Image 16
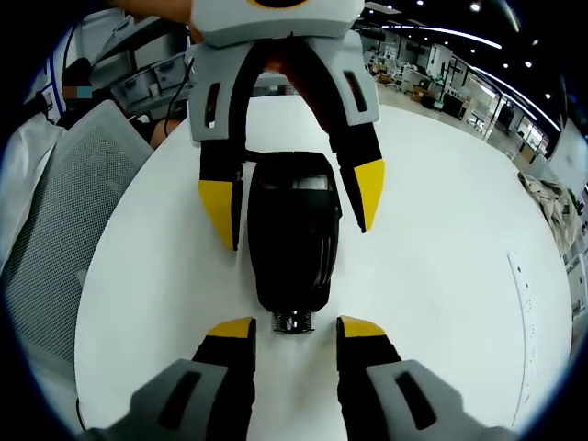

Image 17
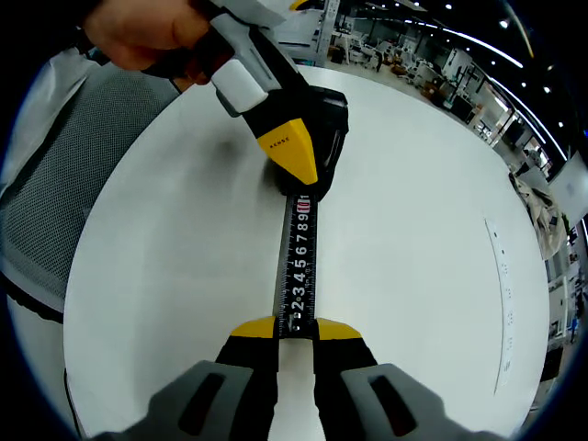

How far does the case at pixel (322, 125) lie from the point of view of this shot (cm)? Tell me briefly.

Estimated at 12.2 cm.

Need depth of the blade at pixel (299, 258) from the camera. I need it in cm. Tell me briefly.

It's roughly 12.9 cm from the lens.

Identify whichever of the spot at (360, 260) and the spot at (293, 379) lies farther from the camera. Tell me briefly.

I'd go with the spot at (360, 260).

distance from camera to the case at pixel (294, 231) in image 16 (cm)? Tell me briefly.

It's about 8.4 cm away.

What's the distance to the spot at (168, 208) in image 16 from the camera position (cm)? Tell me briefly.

18.8 cm from the camera.

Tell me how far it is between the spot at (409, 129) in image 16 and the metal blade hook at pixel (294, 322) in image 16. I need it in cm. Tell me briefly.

42.1 cm

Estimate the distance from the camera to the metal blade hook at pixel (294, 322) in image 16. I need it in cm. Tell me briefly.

11.0 cm from the camera.

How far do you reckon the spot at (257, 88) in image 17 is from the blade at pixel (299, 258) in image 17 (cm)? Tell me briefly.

Estimated: 10.8 cm.

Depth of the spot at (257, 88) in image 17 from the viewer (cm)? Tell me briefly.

About 8.4 cm from the camera.

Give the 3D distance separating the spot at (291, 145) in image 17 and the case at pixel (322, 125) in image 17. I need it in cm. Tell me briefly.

I get 3.1 cm.

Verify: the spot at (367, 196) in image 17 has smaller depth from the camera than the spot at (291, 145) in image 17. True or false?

False.

